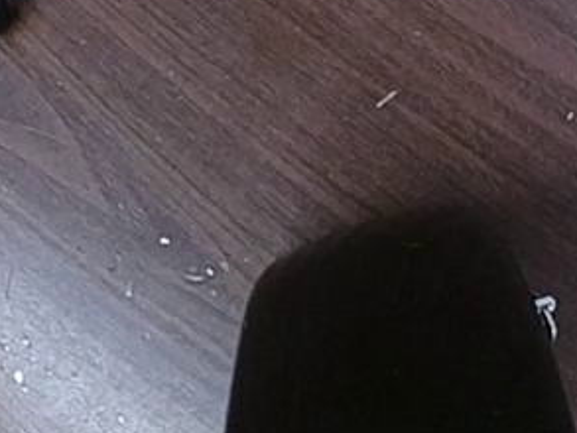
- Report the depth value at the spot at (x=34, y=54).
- 10.6 inches
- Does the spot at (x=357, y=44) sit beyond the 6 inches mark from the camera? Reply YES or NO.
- YES
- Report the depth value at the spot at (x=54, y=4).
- 10.6 inches
